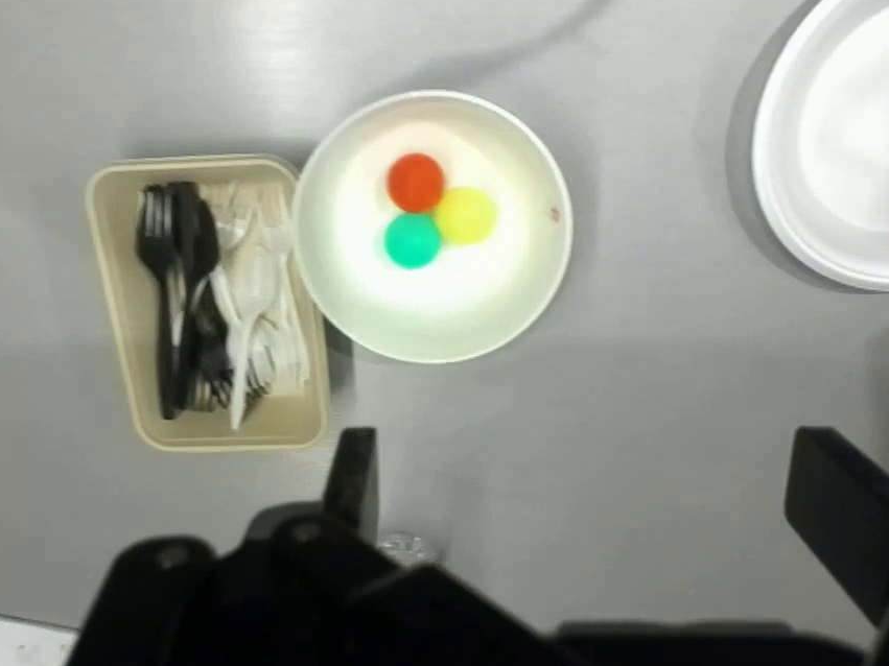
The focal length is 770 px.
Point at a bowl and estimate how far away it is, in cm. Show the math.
Position in the image: (429, 327)
Edge pixels: (293, 227), (572, 227)
Span in pixels = 572 − 293 = 279 px
Real span ≈ 18.0 cm
Distance = focal length × real span / span in pixels = 770 × 18.0 / 279 = 49.7 cm
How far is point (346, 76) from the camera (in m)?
0.53
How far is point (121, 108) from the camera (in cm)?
54.3
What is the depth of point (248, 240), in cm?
56.3
